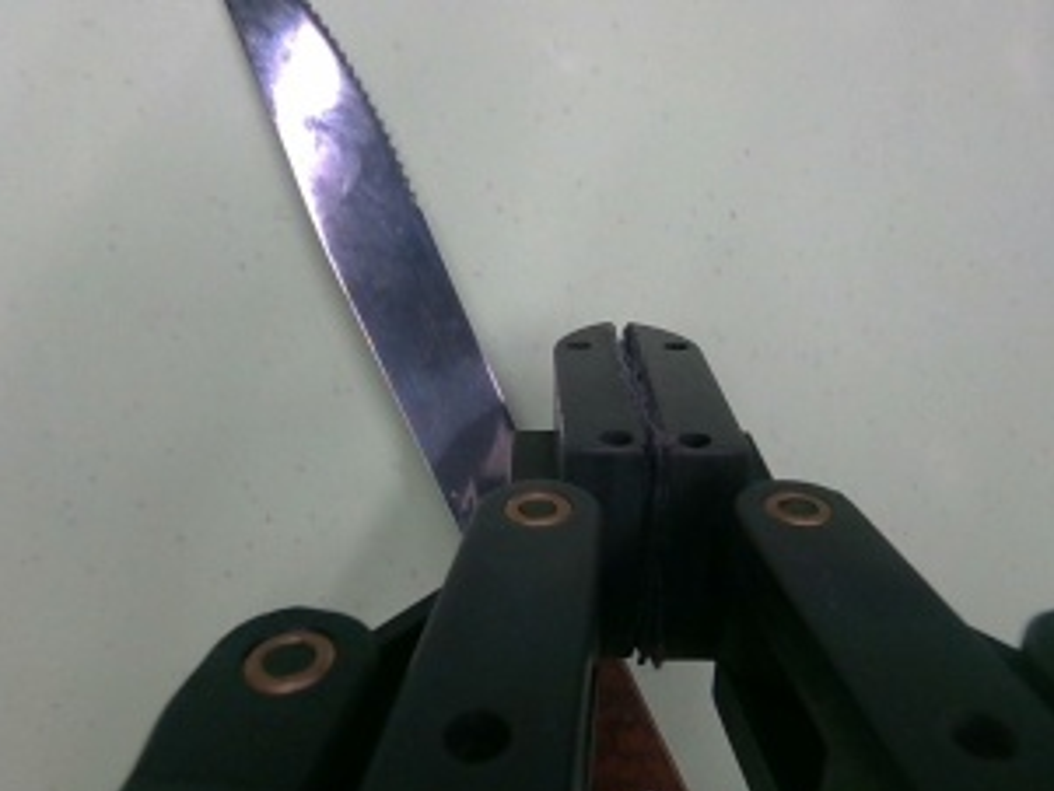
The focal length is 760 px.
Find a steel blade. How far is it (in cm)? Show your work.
Position in the image: (334, 134)
Edge pixels: (333, 268), (425, 227)
Apparent size = √((425 − 333)² + (268 − 227)²) = 101 px
Actual size ≈ 1.5 cm
Distance = focal length × actual size ÷ apparent size = 760 × 1.5 ÷ 101 = 11.3 cm
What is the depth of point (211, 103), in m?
0.112
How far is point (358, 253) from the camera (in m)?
0.114
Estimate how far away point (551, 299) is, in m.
0.120
